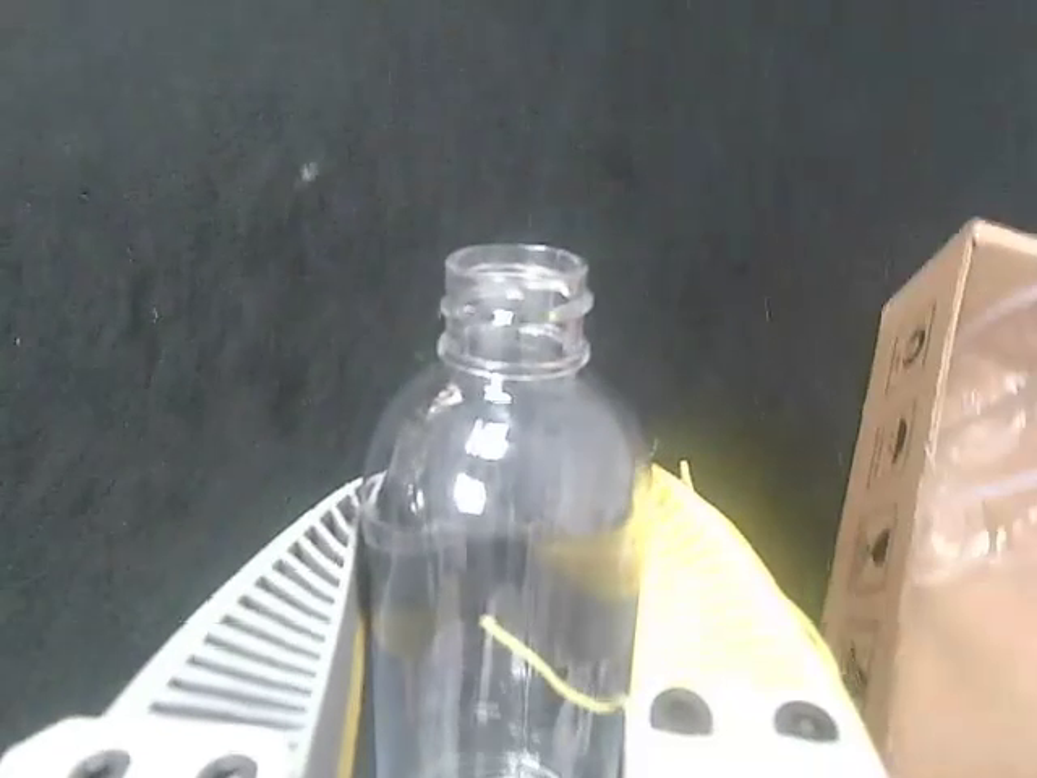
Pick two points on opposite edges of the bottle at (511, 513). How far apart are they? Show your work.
Real span ≈ 3.9 cm
Endpoints: (363, 507), (629, 518)
Span in pixels = √((629 - 363)² + (518 - 507)²) = 266 px
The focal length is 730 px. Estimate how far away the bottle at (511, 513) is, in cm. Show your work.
Depth = focal length × real span / span in pixels = 730 × 3.9 / 266 = 10.7 cm
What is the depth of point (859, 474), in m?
0.226
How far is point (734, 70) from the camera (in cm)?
29.9
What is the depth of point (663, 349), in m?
0.251
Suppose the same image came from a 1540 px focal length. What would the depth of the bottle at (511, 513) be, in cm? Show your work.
Depth = focal length × real span / span in pixels = 1540 × 3.9 / 266 = 22.6 cm
